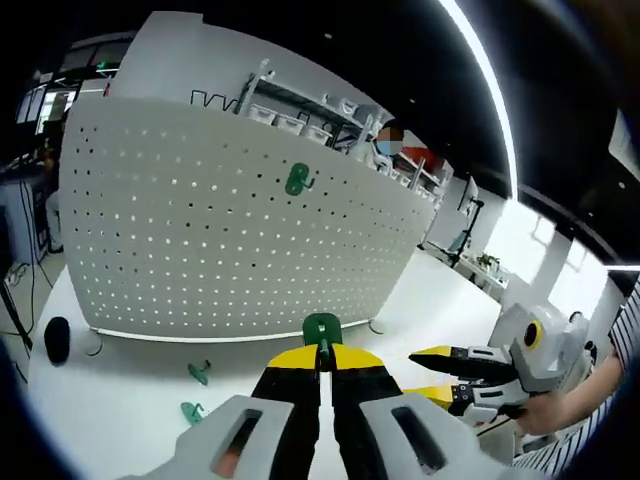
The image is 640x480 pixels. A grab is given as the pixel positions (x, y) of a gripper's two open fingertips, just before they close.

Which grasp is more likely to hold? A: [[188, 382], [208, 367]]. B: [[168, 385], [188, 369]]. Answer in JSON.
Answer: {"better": "A", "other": "finger_hits_object"}

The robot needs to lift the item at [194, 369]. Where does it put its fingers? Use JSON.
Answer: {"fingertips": [[188, 382], [208, 366]]}

